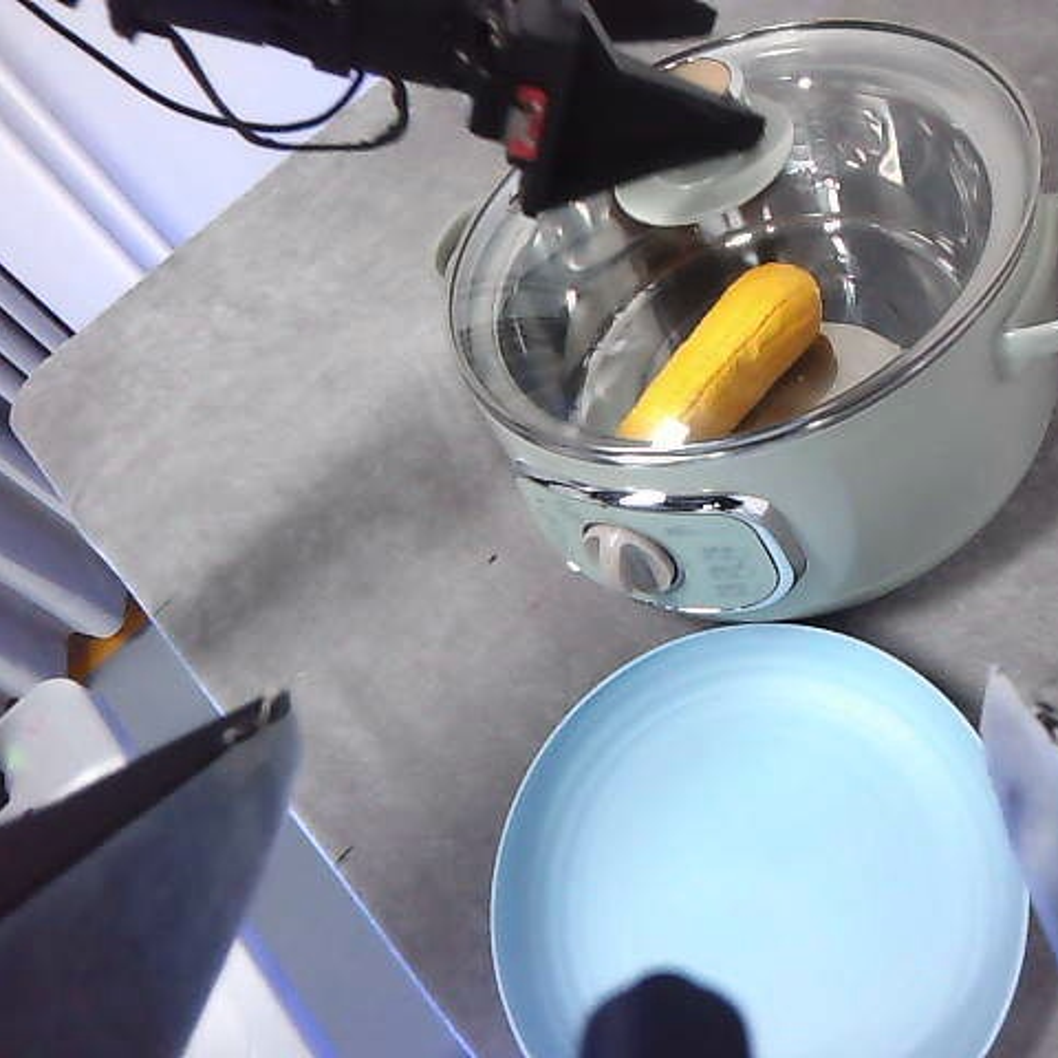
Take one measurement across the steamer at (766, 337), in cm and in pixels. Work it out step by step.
Physical span ≈ 23.5 cm
Endpoints: (534, 514), (1037, 131)
Span in pixels = √((1037 - 534)² + (514 - 131)²) = 632 px
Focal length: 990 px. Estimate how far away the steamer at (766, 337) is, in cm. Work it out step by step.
Depth = focal length × physical span / span in pixels = 990 × 23.5 / 632 = 36.8 cm
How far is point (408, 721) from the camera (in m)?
0.482
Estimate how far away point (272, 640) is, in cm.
54.1
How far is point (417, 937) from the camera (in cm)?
42.0
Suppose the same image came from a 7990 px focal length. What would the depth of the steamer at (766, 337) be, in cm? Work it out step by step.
Depth = focal length × physical span / span in pixels = 7990 × 23.5 / 632 = 297.1 cm
